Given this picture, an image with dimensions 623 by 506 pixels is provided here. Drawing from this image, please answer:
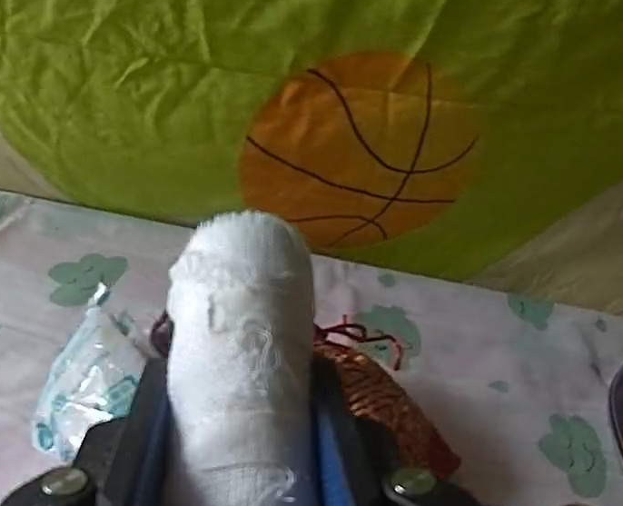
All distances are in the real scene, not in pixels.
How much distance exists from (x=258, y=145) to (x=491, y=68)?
0.151m

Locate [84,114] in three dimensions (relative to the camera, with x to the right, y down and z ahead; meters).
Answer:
(-0.147, -0.091, 0.333)

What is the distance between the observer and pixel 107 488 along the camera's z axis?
2.93 inches

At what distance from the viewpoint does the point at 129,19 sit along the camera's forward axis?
0.301 m

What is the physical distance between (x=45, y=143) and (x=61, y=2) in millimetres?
102

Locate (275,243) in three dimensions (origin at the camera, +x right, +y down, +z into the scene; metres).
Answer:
(-0.008, -0.002, 0.120)

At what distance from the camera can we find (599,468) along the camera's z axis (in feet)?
0.839

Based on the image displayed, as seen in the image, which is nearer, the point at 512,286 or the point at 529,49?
the point at 529,49

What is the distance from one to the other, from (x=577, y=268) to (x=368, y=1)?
0.847 feet

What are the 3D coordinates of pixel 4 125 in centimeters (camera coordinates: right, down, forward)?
(-21.5, -9.0, 34.2)

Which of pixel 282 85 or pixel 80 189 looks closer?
pixel 282 85

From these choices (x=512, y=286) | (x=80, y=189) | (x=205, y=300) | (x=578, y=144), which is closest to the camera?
(x=205, y=300)

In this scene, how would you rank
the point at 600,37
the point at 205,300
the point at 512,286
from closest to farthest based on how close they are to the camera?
the point at 205,300 → the point at 600,37 → the point at 512,286

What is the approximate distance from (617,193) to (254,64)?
10.79 inches

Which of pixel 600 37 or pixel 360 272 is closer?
pixel 600 37

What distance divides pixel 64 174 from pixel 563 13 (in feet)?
1.152

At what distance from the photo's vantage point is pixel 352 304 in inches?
14.33

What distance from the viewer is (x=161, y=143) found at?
1.123 ft

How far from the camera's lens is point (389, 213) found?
0.375 meters

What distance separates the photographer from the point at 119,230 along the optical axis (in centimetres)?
38.3

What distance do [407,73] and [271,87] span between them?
0.265ft

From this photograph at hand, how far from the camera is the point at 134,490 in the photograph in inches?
2.98

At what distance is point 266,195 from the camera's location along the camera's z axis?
1.204 feet
